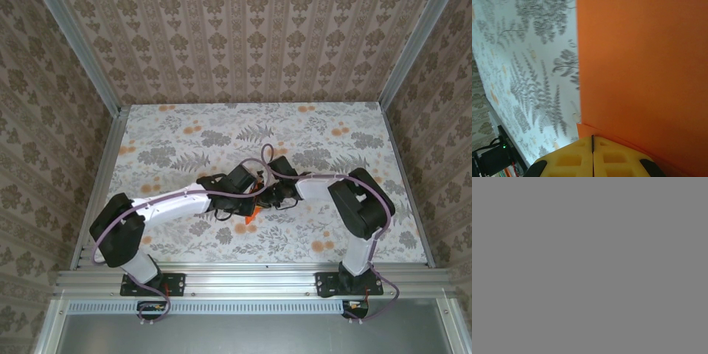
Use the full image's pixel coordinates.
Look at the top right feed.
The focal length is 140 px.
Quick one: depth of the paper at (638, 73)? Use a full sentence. The distance between the lens and the paper at (638, 73) is 6.3 centimetres.
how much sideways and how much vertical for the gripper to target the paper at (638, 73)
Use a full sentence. Aiming the tool tip at the paper at (638, 73) without moving forward requires 1.9 centimetres right and 5.1 centimetres up.
